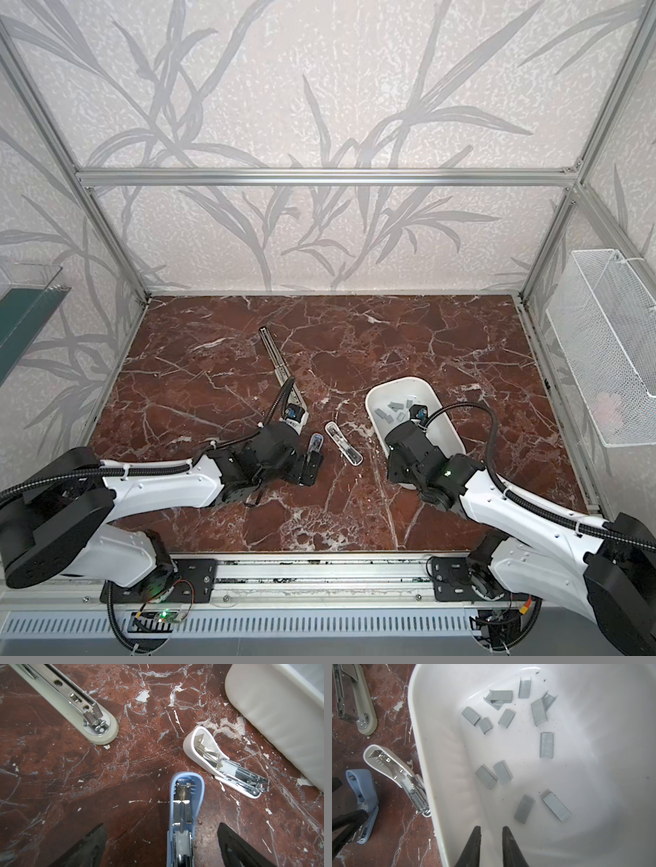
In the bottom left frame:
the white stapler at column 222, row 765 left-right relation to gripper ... right
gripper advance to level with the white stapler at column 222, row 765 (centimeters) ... 4.8
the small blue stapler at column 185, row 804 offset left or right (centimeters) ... right 2.2
